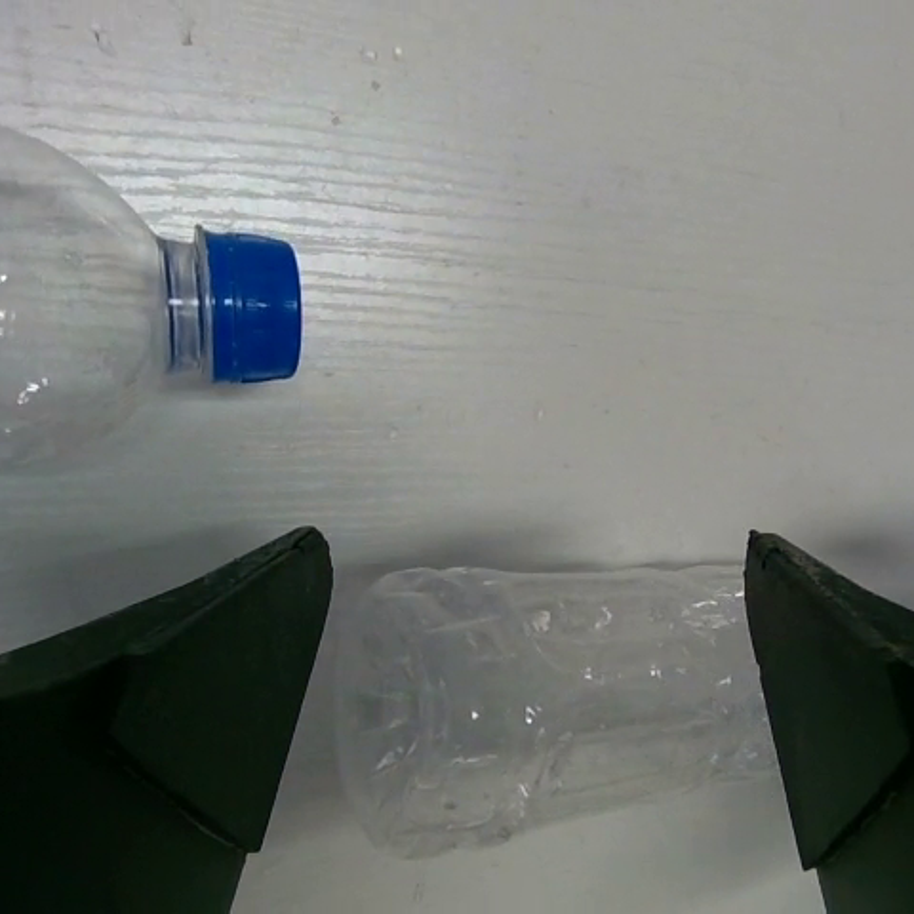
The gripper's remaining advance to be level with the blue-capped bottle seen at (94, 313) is 31 mm.
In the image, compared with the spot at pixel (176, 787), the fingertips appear higher.
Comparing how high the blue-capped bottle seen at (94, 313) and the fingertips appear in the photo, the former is higher.
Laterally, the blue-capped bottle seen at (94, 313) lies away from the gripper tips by 85 mm to the left.
